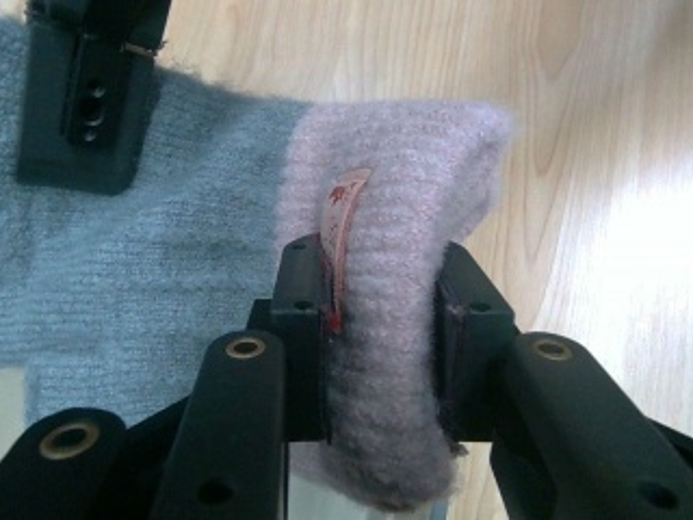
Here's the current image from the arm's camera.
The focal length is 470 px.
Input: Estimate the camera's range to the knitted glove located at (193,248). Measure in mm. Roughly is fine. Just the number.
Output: 123
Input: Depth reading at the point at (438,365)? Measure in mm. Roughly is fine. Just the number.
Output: 84
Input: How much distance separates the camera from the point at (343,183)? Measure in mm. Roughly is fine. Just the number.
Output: 104
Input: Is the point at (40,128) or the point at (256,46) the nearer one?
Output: point at (40,128)
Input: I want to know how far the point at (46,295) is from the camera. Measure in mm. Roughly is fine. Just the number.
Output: 115
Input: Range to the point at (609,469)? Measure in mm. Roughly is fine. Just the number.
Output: 50
